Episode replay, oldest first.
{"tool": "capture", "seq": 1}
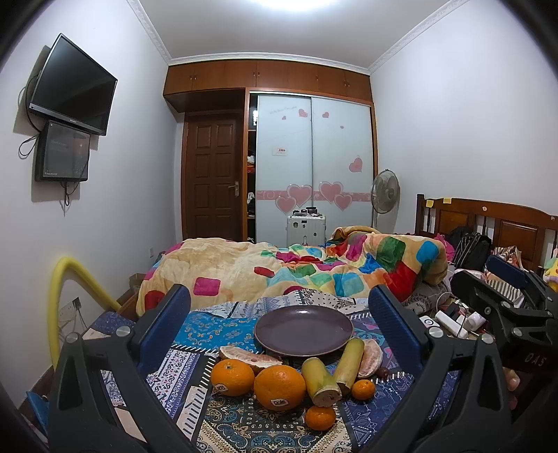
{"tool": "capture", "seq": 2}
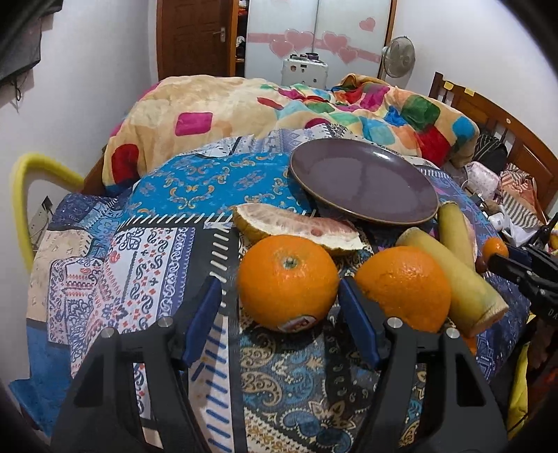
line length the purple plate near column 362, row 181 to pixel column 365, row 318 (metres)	0.21
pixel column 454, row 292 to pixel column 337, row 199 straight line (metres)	0.14
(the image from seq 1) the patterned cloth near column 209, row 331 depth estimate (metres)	0.39
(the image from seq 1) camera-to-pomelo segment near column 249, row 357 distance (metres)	0.29
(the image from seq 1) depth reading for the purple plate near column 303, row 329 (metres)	0.40
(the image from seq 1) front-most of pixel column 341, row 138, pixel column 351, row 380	pixel column 351, row 380
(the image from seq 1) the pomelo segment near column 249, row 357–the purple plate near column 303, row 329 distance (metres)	0.14
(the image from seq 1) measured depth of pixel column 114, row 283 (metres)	1.21
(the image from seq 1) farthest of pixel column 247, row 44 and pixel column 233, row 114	pixel column 233, row 114
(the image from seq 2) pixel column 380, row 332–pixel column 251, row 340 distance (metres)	0.08
